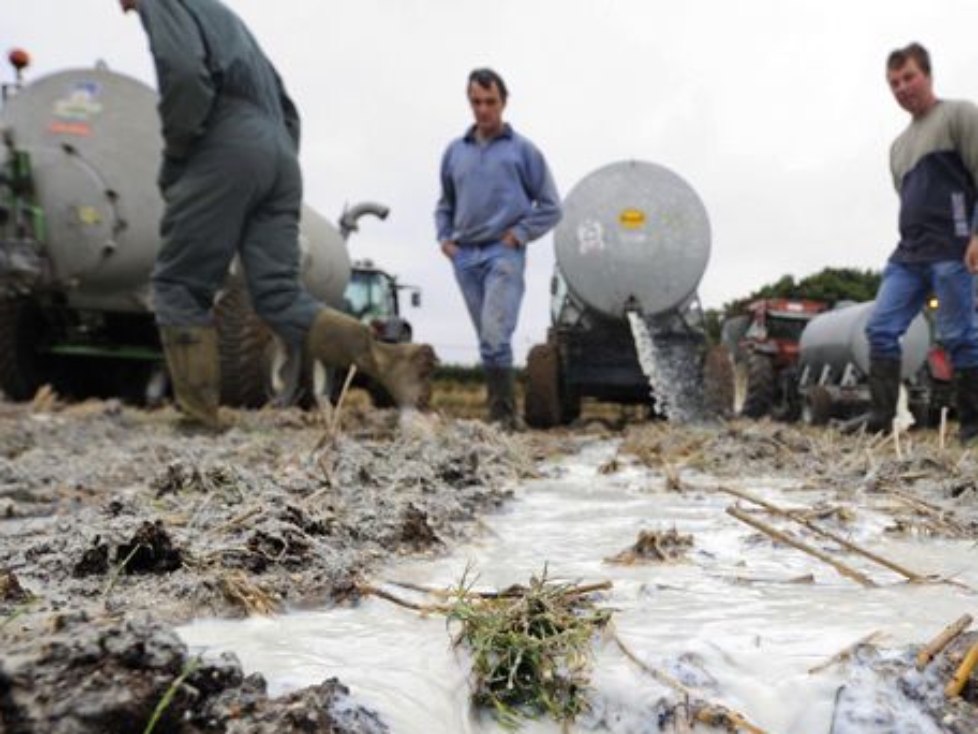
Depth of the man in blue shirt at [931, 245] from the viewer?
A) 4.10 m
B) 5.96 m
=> A)
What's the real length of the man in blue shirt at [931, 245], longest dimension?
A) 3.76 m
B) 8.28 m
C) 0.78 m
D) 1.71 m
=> D)
